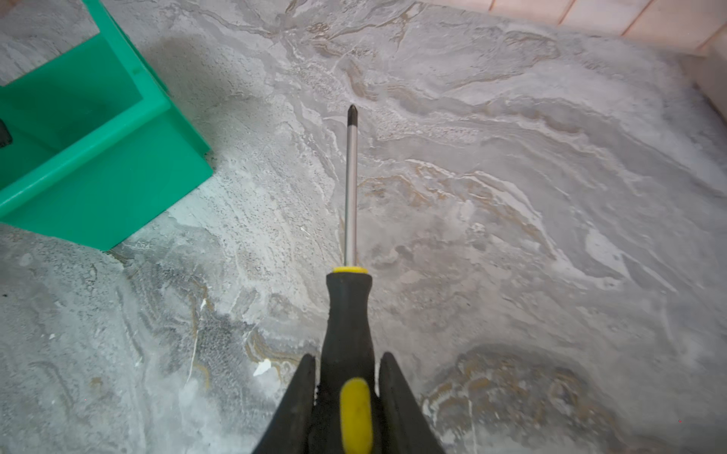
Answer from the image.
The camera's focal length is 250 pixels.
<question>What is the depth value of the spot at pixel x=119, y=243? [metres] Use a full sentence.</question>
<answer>Measured from the camera, the spot at pixel x=119, y=243 is 0.209 metres away.</answer>
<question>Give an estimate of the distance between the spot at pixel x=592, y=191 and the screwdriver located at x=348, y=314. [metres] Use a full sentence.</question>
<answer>A straight line from the spot at pixel x=592, y=191 to the screwdriver located at x=348, y=314 would be 0.226 metres long.</answer>
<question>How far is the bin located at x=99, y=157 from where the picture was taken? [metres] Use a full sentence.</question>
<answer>Measured from the camera, the bin located at x=99, y=157 is 0.156 metres away.</answer>
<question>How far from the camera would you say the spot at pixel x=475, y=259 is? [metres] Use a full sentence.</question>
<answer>The spot at pixel x=475, y=259 has a depth from the camera of 0.188 metres.</answer>
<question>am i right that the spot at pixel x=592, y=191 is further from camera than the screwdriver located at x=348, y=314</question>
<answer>Yes</answer>
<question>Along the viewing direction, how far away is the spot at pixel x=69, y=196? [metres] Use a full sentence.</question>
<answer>The spot at pixel x=69, y=196 appears at a camera distance of 0.161 metres.</answer>
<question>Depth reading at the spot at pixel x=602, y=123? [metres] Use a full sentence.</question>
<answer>The spot at pixel x=602, y=123 has a depth from the camera of 0.221 metres.</answer>
